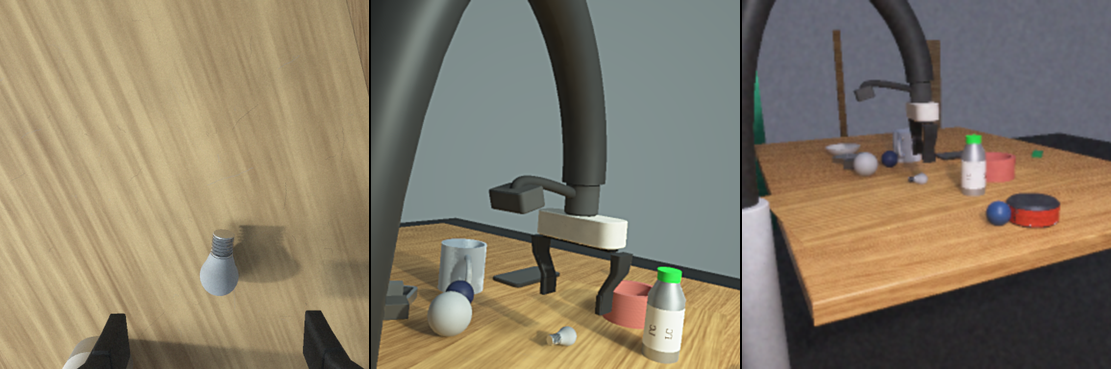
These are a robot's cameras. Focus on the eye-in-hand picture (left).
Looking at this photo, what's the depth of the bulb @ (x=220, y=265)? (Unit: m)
0.181 m

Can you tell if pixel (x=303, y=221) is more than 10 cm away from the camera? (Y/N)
Y

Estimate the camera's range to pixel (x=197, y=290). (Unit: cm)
21.1 cm

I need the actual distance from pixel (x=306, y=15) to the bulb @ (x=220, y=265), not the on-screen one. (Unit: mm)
150 mm

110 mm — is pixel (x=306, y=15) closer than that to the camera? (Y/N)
N

